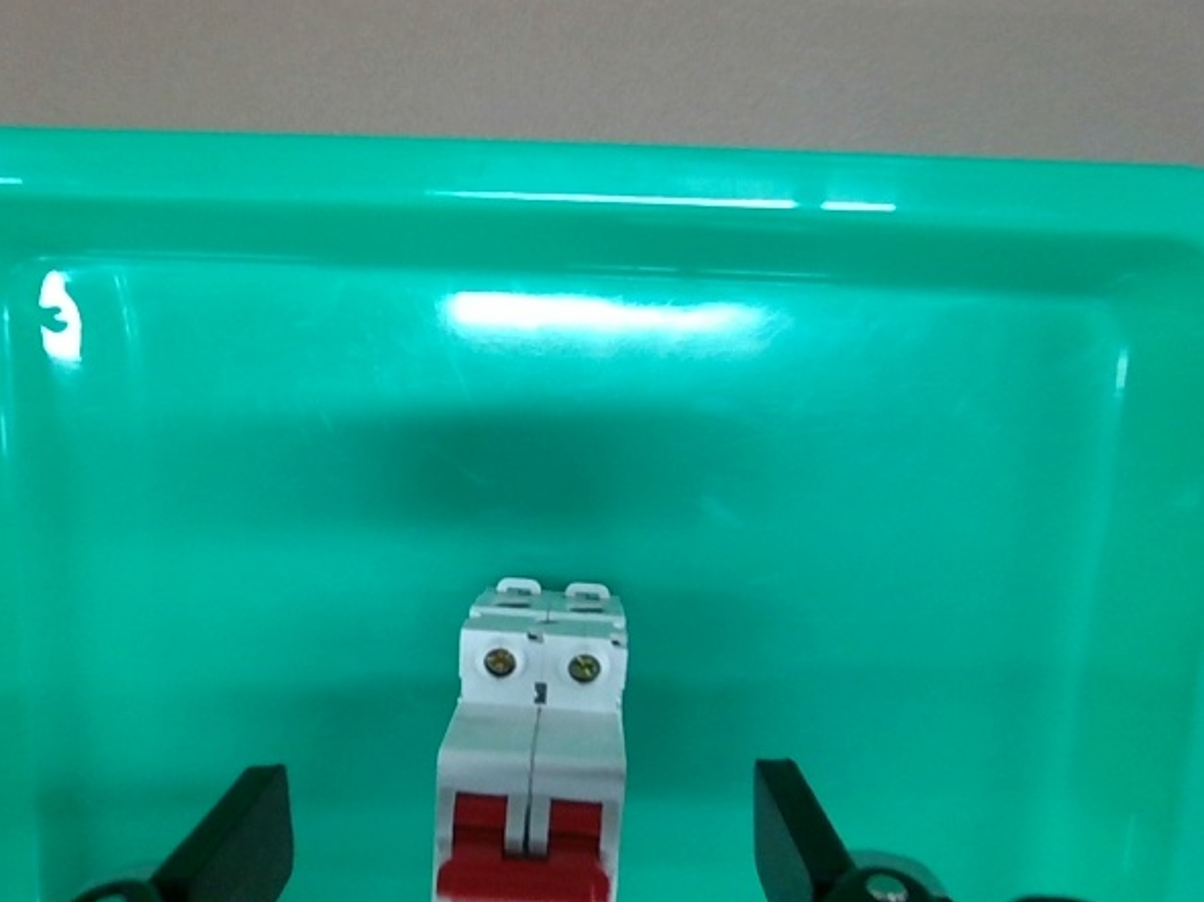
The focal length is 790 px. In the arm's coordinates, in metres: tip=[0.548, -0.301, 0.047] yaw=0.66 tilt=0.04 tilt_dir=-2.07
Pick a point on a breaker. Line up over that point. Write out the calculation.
Breaker: at (539, 713)
Where the gripper would land: (522, 776)
Offset right in the picture ≈ 0.004 m
Offset up in the picture ≈ 0.012 m
Picture right, in the arm's axes = (cos(yaw), sin(yaw)) = (cos(0.66), sin(0.66)) = (0.790, 0.613)
Picture up, in the arm's axes = (-sin(yaw), cos(yaw)) = (-0.613, 0.790)
Move = offset right × picture right + offset up × picture up = 0.004 × (0.790, 0.613) + 0.012 × (-0.613, 0.790) = (-0.004, 0.012) m
Goal = tip + move = (0.548, -0.301) + (-0.004, 0.012) = (0.544, -0.289) m
Distance to move = √((-0.004)² + 0.012²) = 0.013 m
Lined up before moving (within 0.02 m)? 0.013 < 0.02, so yes
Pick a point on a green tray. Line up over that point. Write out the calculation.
Green tray: at (894, 527)
Where the gripper would land: (522, 776)
Offset right in the picture ≈ 0.094 m
Offset up in the picture ≈ 0.044 m
Picture right, in the arm's axes = (cos(yaw), sin(yaw)) = (cos(0.66), sin(0.66)) = (0.790, 0.613)
Picture up, in the arm's axes = (-sin(yaw), cos(yaw)) = (-0.613, 0.790)
Move = offset right × picture right + offset up × picture up = 0.094 × (0.790, 0.613) + 0.044 × (-0.613, 0.790) = (0.047, 0.092) m
Goal = tip + move = (0.548, -0.301) + (0.047, 0.092) = (0.595, -0.209) m
Distance to move = √(0.047² + 0.092²) = 0.103 m
Lined up before moving (within 0.02 m)? 0.103 ≥ 0.02, so no
